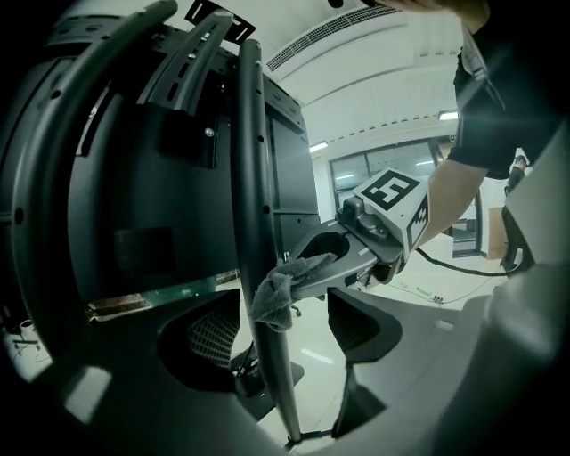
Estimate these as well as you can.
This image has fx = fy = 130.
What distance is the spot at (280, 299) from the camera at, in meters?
about 0.093 m

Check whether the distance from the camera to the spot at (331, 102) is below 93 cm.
no

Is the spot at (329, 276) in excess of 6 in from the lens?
no

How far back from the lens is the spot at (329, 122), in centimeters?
about 218.7 cm

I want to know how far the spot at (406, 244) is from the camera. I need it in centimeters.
about 10.2 cm

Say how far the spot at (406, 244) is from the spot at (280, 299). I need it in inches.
about 5.0 in

